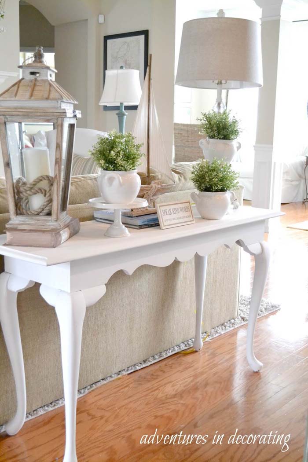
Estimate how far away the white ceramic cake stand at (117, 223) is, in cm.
176.5
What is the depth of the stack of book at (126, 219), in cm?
193.4
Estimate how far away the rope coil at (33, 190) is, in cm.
158.3
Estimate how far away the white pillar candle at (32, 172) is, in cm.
154.8
